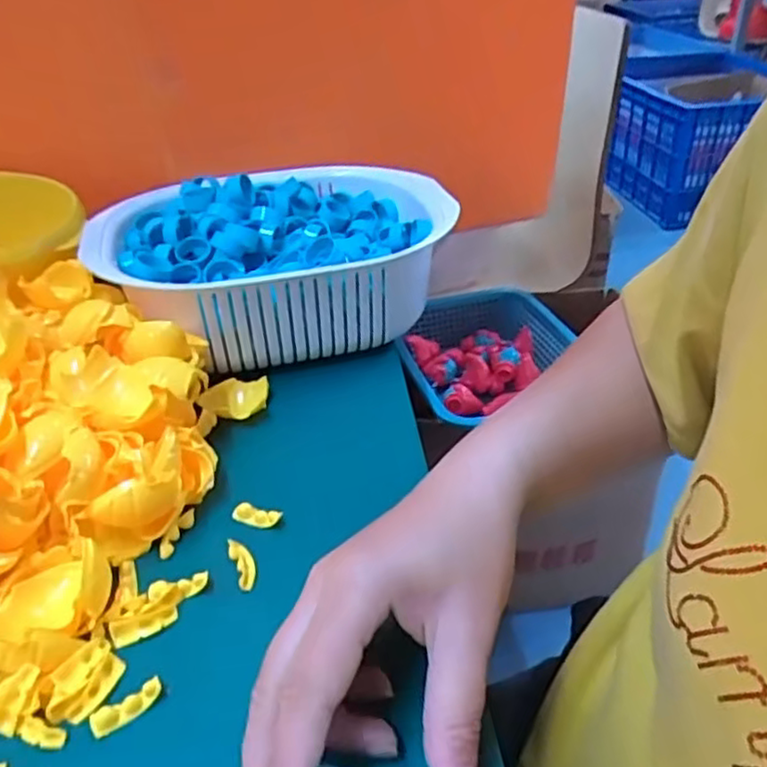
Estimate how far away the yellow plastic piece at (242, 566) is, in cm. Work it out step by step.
Opposite edges: (232, 539), (250, 591)
Real size ≈ 2.8 cm
Size in the image = sqrt((250 - 232)^2 + (591 - 539)^2) = 55 px
Focal length ≈ 680 px
Distance from the camera = focal length * real size / size in the image = 680 * 2.8 / 55 = 34.6 cm
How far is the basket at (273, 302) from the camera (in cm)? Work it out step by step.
Opposite edges: (78, 258), (460, 204)
Real size ≈ 30.0 cm
Size in the image = sqrt((460 - 78)^2 + (258 - 204)^2) = 386 px
Distance from the camera = focal length * real size / size in the image = 680 * 30.0 / 386 = 52.8 cm
